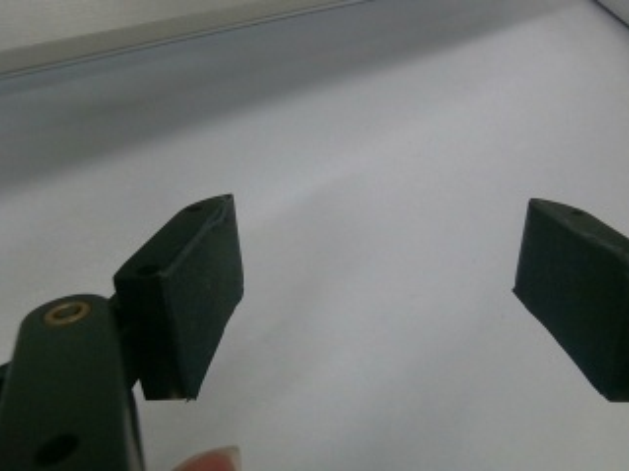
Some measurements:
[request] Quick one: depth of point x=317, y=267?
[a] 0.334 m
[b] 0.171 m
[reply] b
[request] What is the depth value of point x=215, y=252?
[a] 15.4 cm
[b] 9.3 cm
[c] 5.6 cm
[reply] b
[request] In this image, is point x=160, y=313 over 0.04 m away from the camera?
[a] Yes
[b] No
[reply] a
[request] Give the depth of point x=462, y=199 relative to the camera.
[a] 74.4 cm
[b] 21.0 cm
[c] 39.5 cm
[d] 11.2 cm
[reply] b
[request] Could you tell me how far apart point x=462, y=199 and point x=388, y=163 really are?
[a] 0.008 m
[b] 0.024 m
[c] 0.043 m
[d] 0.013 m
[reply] c
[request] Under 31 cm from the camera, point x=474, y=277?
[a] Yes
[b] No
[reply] a
